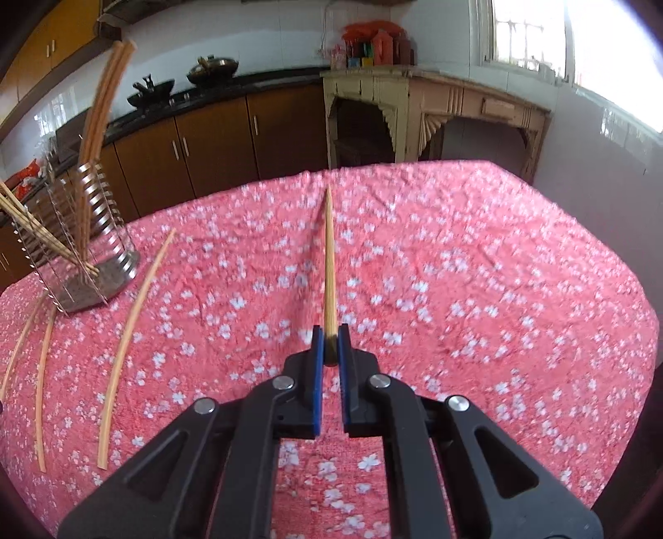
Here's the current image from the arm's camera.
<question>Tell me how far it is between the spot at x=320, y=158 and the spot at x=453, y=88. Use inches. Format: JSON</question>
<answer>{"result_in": 36.3}</answer>
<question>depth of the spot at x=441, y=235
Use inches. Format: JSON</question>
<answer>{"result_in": 9.3}</answer>
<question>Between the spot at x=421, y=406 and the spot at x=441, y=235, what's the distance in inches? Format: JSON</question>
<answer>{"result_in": 8.0}</answer>
